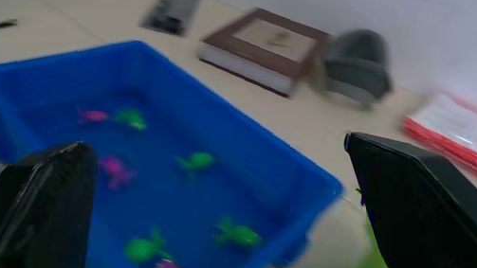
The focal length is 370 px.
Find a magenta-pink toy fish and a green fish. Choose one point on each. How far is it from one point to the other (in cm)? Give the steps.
Magenta-pink toy fish: at (118, 174), depth ≈ 33.9 cm
Green fish: at (242, 236), depth ≈ 30.8 cm
Offset in the image plane ≈ 11.9 cm
Depth offset = 33.9 - 30.8 = 3.1 cm
Total distance = √(offset in the image plane² + depth offset²) = √(11.9² + 3.1²) = 12.3 cm
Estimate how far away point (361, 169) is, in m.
0.092
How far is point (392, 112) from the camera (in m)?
0.566
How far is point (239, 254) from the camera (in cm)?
29.5
